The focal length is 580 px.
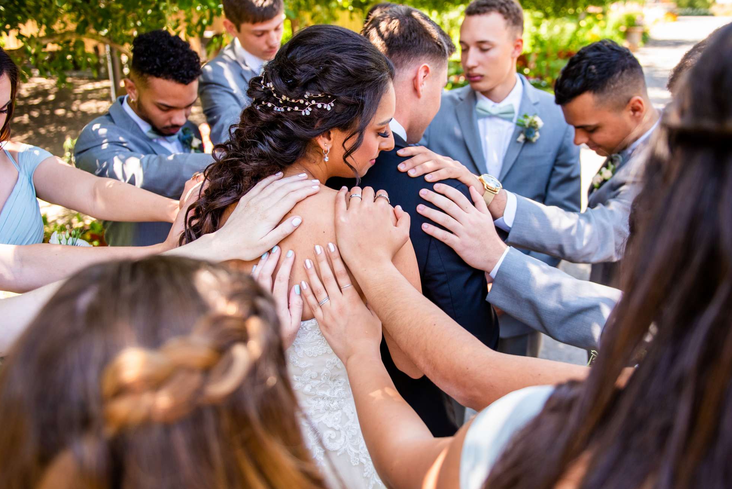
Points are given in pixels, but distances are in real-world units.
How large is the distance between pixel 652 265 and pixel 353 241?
132cm

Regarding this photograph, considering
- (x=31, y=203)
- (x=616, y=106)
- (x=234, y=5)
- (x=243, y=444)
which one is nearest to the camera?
(x=243, y=444)

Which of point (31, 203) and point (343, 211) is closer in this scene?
point (343, 211)

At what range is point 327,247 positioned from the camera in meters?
2.20

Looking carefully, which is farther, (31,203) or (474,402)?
(31,203)

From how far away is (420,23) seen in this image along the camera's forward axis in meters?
3.02

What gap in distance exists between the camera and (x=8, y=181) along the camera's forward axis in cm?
273

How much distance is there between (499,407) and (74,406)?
74 centimetres

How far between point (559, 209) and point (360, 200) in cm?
147

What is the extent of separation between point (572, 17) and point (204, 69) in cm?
1269

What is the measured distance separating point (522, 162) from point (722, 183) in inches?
124

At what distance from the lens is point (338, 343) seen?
2.04 meters

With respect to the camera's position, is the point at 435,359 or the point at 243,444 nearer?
the point at 243,444

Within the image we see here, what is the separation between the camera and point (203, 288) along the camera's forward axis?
1.00m

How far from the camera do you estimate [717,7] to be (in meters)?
56.0

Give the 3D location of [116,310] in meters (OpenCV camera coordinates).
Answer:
(-0.39, 0.10, 0.92)

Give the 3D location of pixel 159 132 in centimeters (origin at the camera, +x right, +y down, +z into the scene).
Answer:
(-139, -76, 397)

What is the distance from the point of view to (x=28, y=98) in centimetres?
1317

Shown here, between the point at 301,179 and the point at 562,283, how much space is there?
4.02 ft

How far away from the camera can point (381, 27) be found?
3.05 m

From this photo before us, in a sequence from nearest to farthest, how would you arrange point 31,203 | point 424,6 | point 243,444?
point 243,444, point 31,203, point 424,6

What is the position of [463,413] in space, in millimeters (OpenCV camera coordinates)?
(646, 1108, 3806)

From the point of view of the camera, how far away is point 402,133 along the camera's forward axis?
9.75 ft
